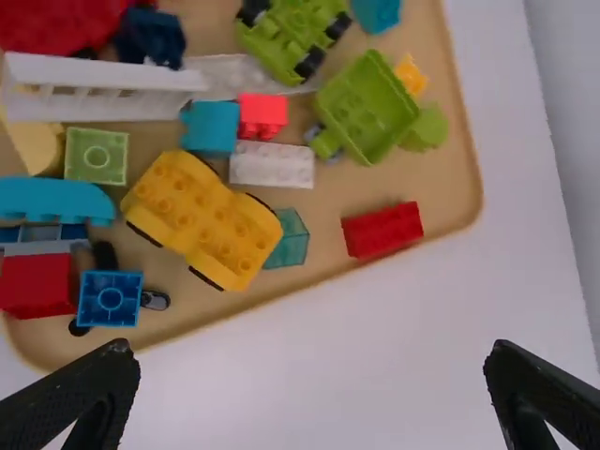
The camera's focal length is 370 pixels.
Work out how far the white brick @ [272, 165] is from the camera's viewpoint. Maybe 26.8 centimeters.
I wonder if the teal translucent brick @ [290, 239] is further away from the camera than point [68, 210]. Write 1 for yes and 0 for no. 1
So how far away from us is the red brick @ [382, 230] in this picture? Approximately 29.1 centimeters.
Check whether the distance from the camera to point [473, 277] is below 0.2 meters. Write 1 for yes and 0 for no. 0
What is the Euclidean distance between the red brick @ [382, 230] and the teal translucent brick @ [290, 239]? 7.8 centimeters or so.
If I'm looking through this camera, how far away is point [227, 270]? That's 22.0 centimeters.
